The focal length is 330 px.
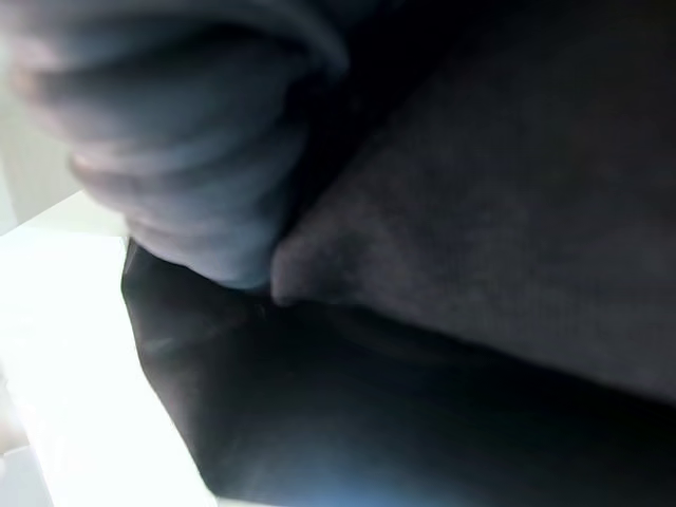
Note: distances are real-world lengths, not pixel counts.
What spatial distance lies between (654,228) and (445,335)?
0.060 metres

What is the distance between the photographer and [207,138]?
65 mm

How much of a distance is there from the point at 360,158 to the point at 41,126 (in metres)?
0.068

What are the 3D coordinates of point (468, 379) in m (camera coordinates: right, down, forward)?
(0.040, 0.030, 0.091)

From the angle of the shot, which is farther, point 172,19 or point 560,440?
point 560,440

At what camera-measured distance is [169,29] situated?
0.177 ft

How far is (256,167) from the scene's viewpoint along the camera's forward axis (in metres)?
0.073

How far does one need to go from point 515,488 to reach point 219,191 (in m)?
0.094

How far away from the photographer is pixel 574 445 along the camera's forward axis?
0.249 feet

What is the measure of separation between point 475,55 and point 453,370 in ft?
0.277

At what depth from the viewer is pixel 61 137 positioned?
65 millimetres

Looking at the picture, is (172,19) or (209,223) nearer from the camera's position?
(172,19)

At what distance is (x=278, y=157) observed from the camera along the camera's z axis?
75mm

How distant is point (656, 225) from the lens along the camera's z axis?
0.086 m

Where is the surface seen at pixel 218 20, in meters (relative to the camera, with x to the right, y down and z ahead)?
(-0.018, -0.042, 0.057)

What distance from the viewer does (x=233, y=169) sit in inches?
2.82

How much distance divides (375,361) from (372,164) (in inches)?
2.16

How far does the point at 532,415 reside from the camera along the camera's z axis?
8.1 centimetres

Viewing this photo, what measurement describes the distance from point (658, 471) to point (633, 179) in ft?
0.228

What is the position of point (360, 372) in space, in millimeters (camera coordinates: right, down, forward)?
(11, 28, 92)

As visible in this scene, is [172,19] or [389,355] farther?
[389,355]
